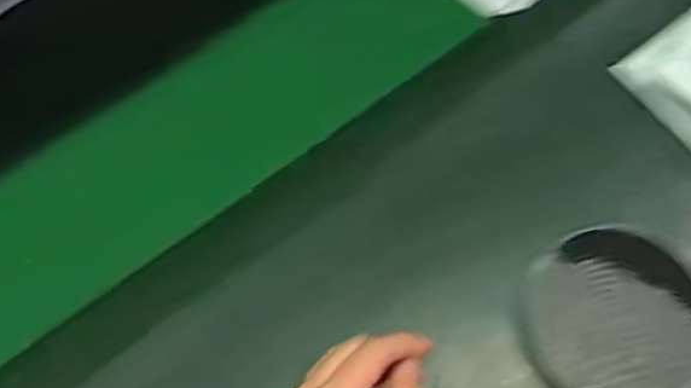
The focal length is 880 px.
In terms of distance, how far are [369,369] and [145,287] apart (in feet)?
0.622

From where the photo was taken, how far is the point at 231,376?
606 millimetres

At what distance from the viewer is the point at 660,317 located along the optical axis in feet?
1.764

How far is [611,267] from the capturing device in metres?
0.553

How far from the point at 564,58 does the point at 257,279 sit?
0.880ft

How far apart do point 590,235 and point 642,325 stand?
64mm

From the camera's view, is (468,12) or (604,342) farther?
(468,12)

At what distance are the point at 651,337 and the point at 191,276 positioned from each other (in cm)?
29.9

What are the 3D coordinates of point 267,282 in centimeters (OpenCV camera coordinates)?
(-5.3, 6.0, 60.2)

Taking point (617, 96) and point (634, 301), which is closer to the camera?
point (634, 301)

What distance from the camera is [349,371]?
1.565 feet

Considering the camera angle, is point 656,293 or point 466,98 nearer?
point 656,293

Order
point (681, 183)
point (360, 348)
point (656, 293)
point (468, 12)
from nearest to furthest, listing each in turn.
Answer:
point (360, 348) → point (656, 293) → point (681, 183) → point (468, 12)

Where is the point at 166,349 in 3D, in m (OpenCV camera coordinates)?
(-0.122, 0.106, 0.599)

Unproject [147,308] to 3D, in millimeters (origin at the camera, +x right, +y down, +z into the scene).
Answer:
(-133, 77, 596)

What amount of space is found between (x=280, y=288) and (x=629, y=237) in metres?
0.231

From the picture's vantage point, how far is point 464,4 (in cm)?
66.1

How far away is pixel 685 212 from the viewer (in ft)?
1.927

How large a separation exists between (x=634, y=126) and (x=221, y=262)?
0.989 ft

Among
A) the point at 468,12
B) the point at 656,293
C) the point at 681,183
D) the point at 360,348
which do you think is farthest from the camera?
the point at 468,12

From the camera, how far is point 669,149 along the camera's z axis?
608mm

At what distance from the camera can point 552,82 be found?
628mm

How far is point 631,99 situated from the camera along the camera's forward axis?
619mm
